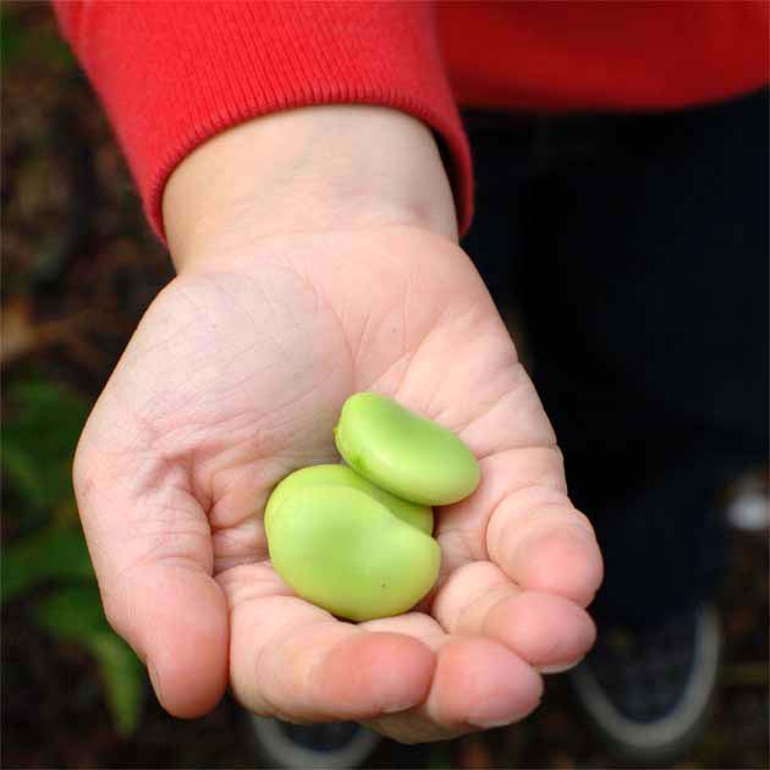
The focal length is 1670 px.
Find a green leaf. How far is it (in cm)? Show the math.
Location: (102, 644)
Endpoints: (59, 590), (139, 715)
Size in the image = sqrt((139 - 59)^2 + (715 - 590)^2) = 148 px
Real size ≈ 4.5 cm
Distance = focal length * real size / size in the image = 1670 * 4.5 / 148 = 50.8 cm
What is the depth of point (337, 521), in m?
0.365
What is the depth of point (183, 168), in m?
0.395
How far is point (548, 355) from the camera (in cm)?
54.8
